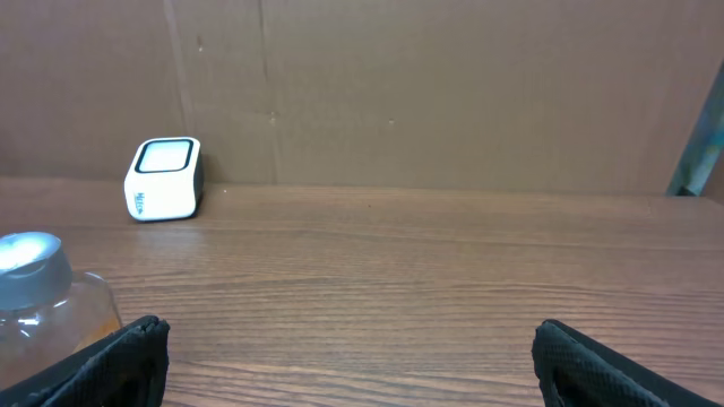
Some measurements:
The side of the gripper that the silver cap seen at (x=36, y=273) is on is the left.
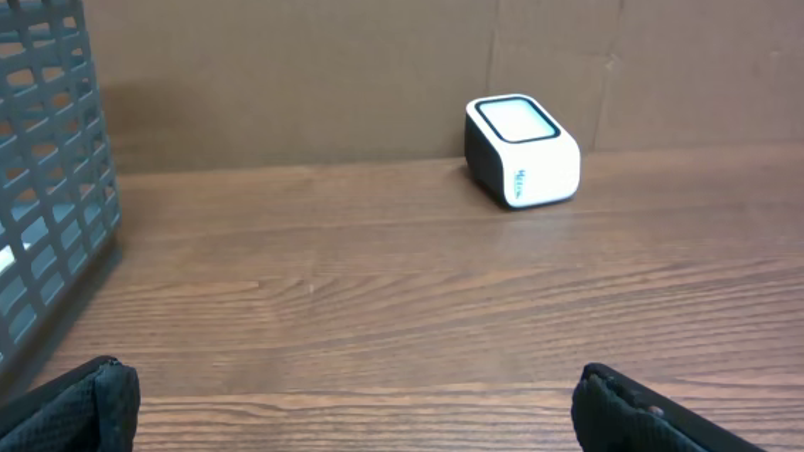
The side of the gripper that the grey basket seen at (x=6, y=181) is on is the left.
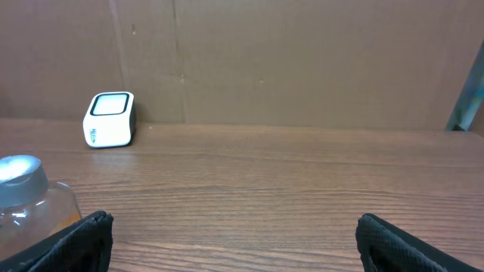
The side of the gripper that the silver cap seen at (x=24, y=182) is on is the left.
